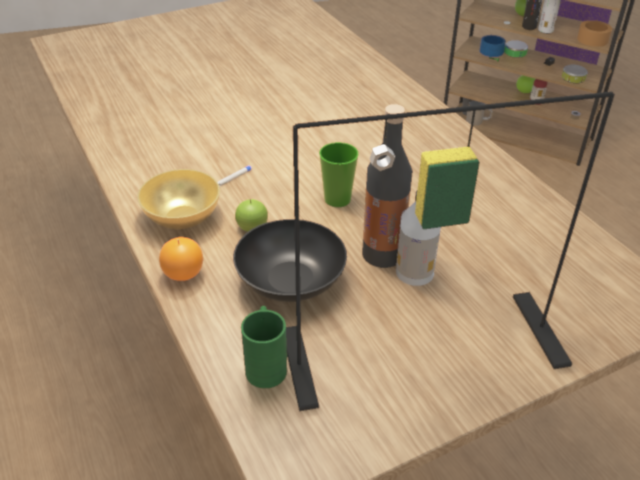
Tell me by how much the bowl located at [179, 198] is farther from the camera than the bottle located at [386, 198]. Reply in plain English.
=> The bowl located at [179, 198] is more remote from the camera than the bottle located at [386, 198] by 0.23 metres.
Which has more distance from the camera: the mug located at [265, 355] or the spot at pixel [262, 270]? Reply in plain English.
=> From the camera's viewpoint, the farther of the spot at pixel [262, 270] and the mug located at [265, 355] is the spot at pixel [262, 270].
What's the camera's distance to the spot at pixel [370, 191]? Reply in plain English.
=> By my estimate, the spot at pixel [370, 191] is 1.20 metres from the camera.
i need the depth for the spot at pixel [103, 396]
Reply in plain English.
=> In this image, the depth of the spot at pixel [103, 396] is roughly 1.92 metres.
